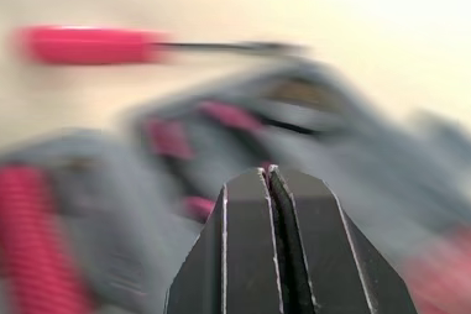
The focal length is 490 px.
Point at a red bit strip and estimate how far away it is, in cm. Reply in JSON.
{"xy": [51, 302], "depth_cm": 17.4}
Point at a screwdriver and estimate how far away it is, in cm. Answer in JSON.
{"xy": [48, 43], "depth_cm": 30.0}
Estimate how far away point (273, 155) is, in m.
0.236
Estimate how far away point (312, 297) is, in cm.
6.1
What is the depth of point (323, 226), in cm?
7.1
